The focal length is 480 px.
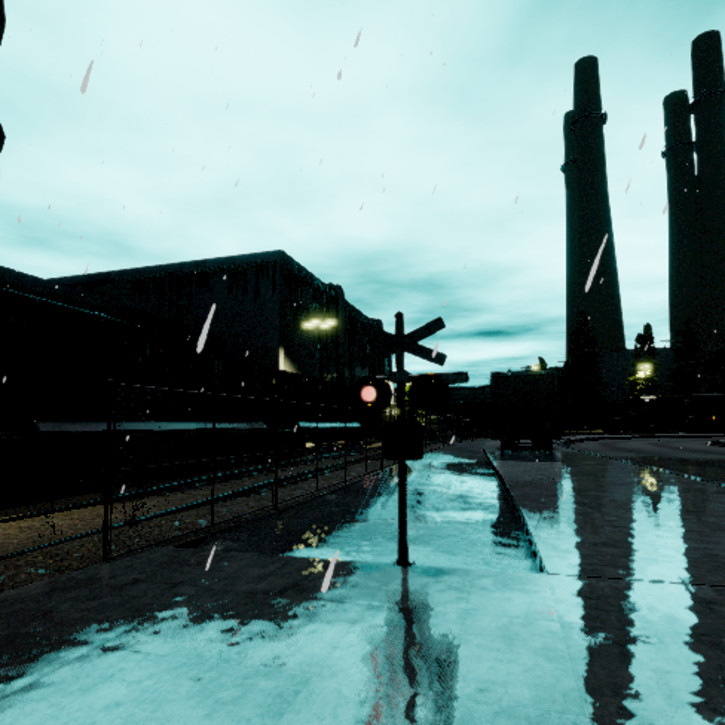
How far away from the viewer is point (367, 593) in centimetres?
429

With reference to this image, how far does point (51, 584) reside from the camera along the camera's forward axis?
465cm

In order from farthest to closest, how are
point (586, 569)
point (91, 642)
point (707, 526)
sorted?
point (707, 526), point (586, 569), point (91, 642)

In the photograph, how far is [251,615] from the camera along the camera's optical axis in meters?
3.81

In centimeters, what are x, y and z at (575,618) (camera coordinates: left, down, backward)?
(-170, 206, -367)

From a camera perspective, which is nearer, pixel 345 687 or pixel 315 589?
pixel 345 687

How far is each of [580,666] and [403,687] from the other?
117cm

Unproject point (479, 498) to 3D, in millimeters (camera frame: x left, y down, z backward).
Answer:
(-3115, 3695, -12483)

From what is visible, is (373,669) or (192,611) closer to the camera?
(373,669)

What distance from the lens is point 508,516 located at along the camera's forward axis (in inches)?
402

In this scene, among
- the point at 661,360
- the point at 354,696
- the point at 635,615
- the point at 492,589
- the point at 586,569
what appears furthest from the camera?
the point at 661,360

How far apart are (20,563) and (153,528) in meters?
1.95

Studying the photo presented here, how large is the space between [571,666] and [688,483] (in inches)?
441

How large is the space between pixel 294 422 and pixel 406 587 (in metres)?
18.8

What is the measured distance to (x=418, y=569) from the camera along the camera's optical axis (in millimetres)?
4987

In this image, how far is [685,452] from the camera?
91.8 feet

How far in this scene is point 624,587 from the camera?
4364 mm

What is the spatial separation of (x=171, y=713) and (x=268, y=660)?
27.9 inches

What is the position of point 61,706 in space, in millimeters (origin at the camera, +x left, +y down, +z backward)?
(1685, 1941, -2571)

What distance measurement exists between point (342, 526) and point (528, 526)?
3.07 meters

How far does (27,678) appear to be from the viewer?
2875 millimetres

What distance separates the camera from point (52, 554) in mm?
5436

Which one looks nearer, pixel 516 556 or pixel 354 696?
pixel 354 696
